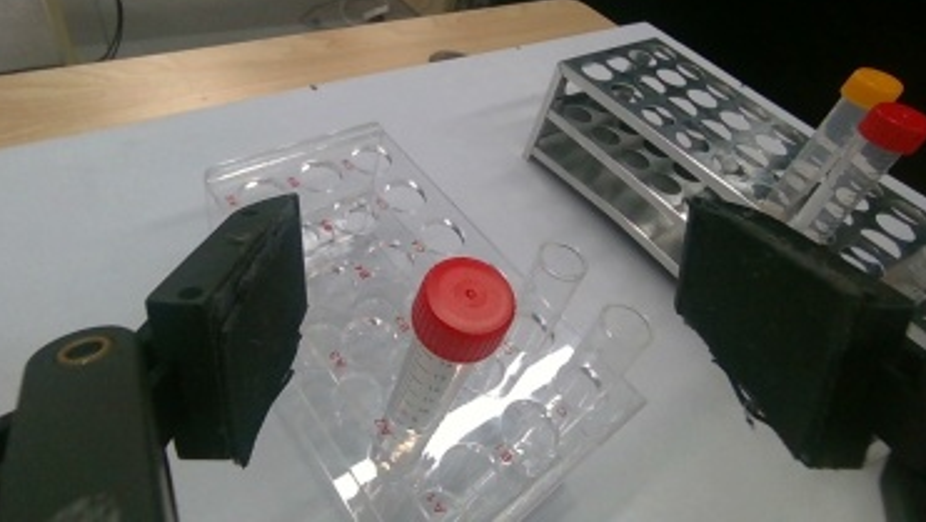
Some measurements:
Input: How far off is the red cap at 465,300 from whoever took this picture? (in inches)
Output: I'd say 4.4 inches.
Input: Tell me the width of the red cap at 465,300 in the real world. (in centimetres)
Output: Looks like 2.0 centimetres.
